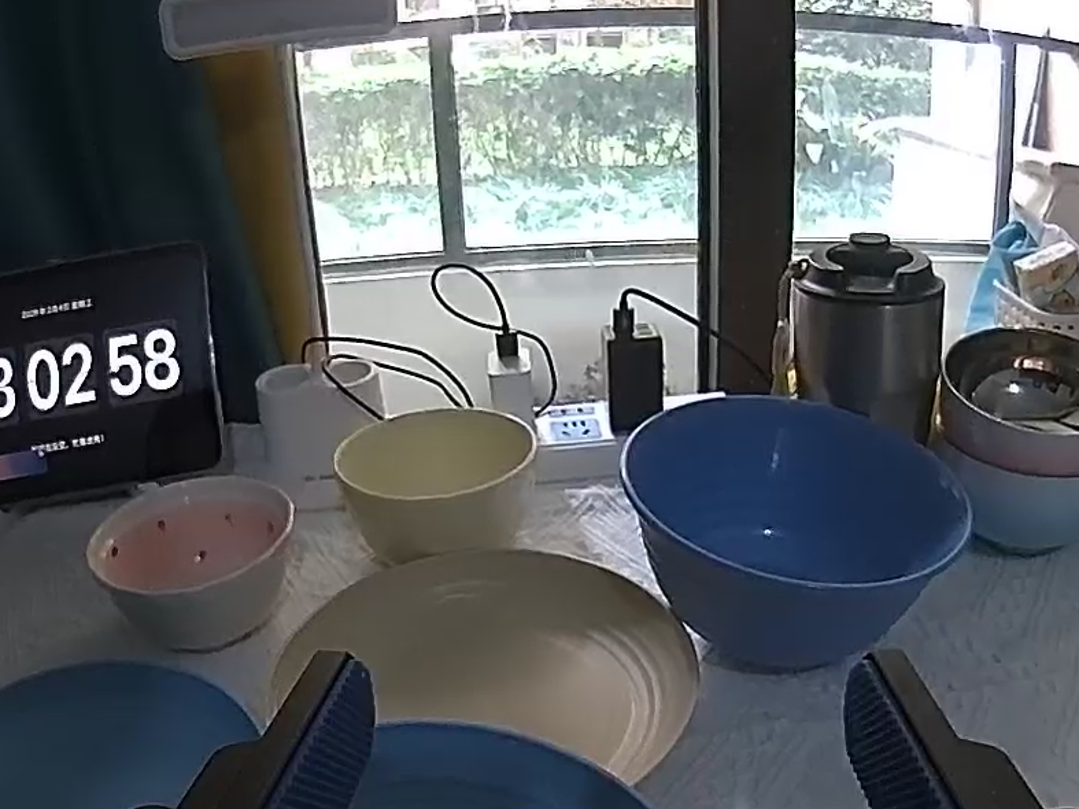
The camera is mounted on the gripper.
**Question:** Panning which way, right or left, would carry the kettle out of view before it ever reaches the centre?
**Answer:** Left

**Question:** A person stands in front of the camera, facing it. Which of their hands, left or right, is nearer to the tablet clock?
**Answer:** Right

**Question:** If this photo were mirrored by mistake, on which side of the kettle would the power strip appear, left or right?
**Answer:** Right

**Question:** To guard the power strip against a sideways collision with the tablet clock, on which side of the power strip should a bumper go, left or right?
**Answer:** Left

